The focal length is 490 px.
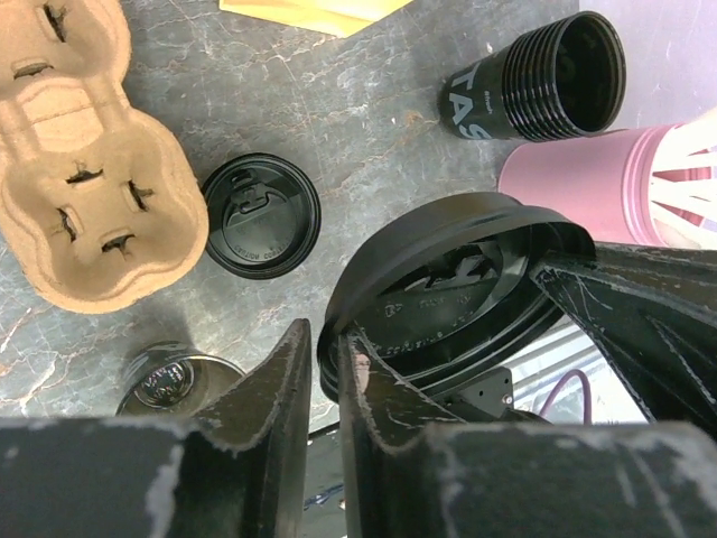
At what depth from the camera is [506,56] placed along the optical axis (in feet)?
1.26

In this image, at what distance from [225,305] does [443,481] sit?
0.37m

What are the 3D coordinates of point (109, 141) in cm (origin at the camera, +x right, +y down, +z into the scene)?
(-14.5, -7.4, 27.2)

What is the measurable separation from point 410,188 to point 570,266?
327 mm

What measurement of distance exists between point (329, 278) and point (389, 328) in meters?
0.27

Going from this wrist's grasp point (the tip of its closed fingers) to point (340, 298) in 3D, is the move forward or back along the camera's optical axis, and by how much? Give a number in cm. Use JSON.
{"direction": "back", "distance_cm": 1.9}

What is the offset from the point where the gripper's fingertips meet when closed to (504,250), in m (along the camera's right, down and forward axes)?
(0.059, -0.025, 0.013)

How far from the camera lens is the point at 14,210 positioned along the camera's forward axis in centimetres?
23.9

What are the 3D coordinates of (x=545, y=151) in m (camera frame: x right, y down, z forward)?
(0.187, -0.118, 0.500)

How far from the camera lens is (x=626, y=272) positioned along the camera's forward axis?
138 mm

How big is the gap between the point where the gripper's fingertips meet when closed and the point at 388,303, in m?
0.02

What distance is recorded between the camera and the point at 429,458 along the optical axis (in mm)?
32

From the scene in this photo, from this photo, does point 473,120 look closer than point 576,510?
No

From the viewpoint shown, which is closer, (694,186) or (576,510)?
(576,510)

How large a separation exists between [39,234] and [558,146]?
452 millimetres

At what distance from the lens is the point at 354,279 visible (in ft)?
0.42

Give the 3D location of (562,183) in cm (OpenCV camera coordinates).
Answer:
(19.2, -8.1, 46.8)

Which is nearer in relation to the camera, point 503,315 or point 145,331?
point 503,315

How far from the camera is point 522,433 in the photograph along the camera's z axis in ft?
0.11

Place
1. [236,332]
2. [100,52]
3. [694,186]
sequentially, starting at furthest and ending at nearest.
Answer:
[694,186]
[236,332]
[100,52]

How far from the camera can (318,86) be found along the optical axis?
0.41 metres

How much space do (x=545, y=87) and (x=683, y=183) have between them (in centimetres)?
16.9

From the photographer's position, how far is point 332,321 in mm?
130

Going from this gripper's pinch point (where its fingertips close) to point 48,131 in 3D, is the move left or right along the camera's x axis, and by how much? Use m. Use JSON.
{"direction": "left", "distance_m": 0.151}

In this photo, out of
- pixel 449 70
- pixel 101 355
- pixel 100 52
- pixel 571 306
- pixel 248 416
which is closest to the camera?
pixel 248 416

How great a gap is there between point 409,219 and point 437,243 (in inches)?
0.57

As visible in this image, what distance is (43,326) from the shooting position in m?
0.32
